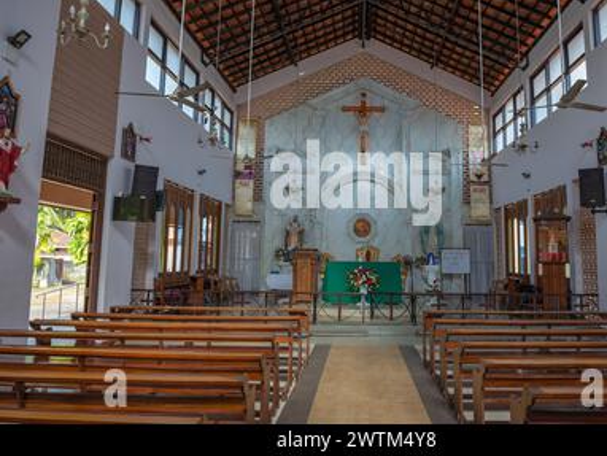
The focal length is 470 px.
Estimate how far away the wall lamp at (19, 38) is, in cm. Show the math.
Edge pixels: (11, 46), (27, 30)
True span ≈ 23.8 cm
Span in the image = √((27 − 11)² + (46 − 30)²) = 23 px
Distance = focal length × true span / span in the image = 470 × 23.8 / 23 = 486.3 cm
